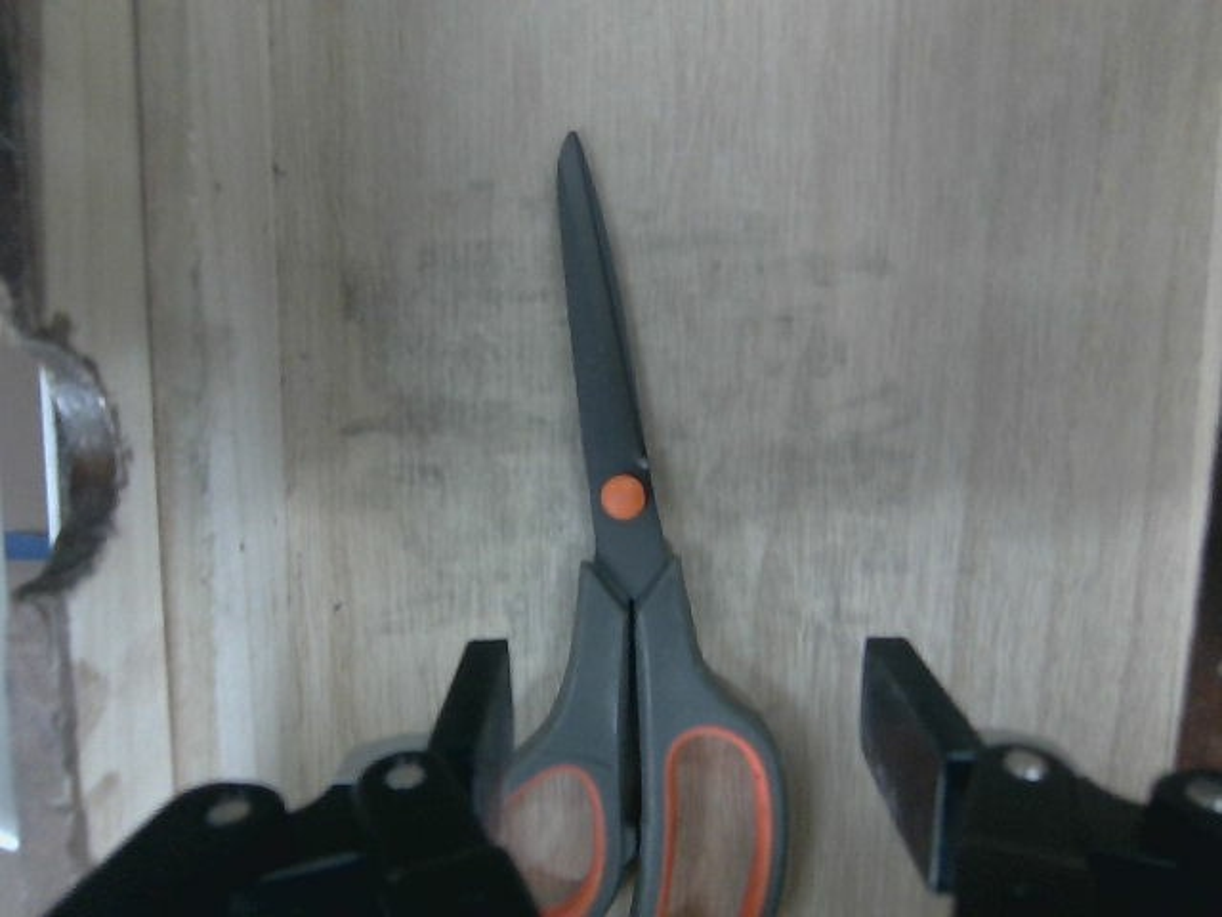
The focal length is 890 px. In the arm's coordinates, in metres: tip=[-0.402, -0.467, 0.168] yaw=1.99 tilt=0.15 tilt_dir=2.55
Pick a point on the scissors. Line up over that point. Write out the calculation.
Scissors: at (638, 698)
Where the gripper would land: (660, 610)
Error right in the picture ~ -0.005 m
Error up in the picture ~ -0.021 m
Picture right, in the arm's axes = (cos(yaw), sin(yaw)) = (cos(1.99), sin(1.99)) = (-0.407, 0.913)
Picture up, in the arm's axes = (-sin(yaw), cos(yaw)) = (-0.913, -0.407)
Move = error right * picture right + error up * picture up = -0.005 * (-0.407, 0.913) + (-0.021) * (-0.913, -0.407) = (0.021, 0.004) m
Target = tip + move = (-0.402, -0.467) + (0.021, 0.004) = (-0.381, -0.463) m
Length of the move = sqrt(0.021**2 + 0.004**2) = 0.021 m
Lined up to begin with (within 0.02 m)? 0.021 >= 0.02, so no
